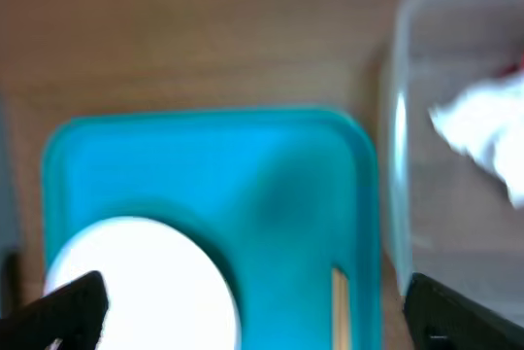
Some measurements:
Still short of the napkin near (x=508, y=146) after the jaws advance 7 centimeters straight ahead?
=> yes
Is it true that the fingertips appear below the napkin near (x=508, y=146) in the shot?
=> yes
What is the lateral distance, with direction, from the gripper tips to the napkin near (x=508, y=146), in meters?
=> right 0.185 meters
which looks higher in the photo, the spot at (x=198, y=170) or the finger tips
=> the spot at (x=198, y=170)
